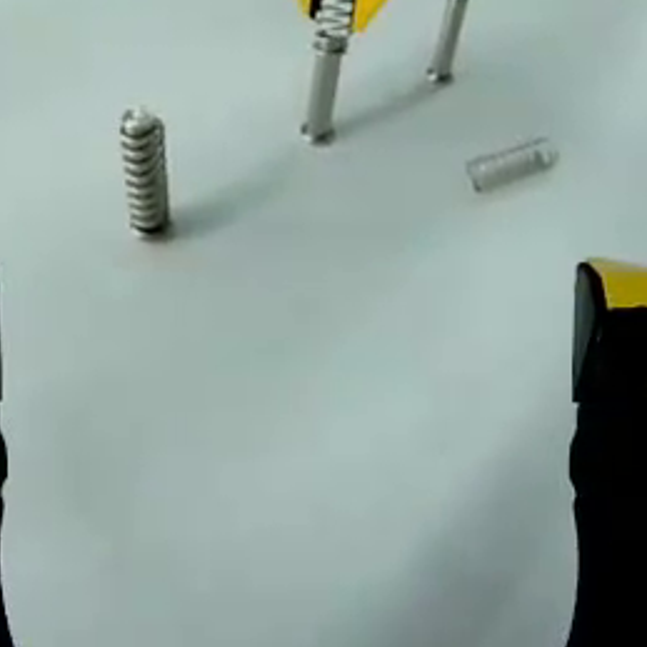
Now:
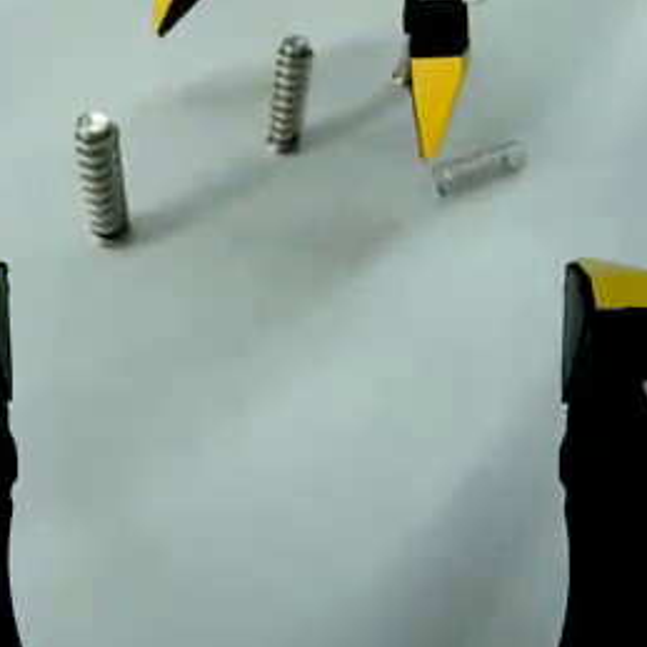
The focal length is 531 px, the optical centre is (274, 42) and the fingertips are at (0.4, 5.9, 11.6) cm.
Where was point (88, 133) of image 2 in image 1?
[133, 128]
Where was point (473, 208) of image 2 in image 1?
[505, 204]
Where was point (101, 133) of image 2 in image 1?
[146, 128]
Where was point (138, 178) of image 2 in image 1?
[179, 173]
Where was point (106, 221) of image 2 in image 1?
[148, 215]
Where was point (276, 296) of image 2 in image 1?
[309, 292]
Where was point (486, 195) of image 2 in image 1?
[519, 191]
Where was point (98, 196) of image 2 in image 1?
[141, 190]
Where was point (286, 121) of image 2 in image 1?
[321, 114]
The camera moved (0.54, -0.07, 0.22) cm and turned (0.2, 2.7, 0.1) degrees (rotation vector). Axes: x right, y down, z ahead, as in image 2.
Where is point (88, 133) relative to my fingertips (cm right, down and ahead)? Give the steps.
In image 1: (133, 128)
Lens distortion: too large to triangulate
Depth ≈ 16.4 cm
Right of the camera ≈ -6.1 cm
Down from the camera ≈ 3.0 cm
Offset = (right, down, depth) − fingertips = (-6.1, 3.0, 16.4) − (0.4, 5.9, 11.6) = (-6.5, -2.9, 4.8) cm
Would closing now pinch that exact spot? no
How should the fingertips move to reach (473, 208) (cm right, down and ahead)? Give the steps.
In image 1: (505, 204)
Lens distortion: too large to triangulate
Depth ≈ 22.4 cm
Right of the camera ≈ 9.1 cm
Down from the camera ≈ 7.7 cm
Offset = (right, down, depth) − fingertips = (9.1, 7.7, 22.4) − (0.4, 5.9, 11.6) = (8.7, 1.8, 10.8) cm
Would closing now pinch that exact spot? no
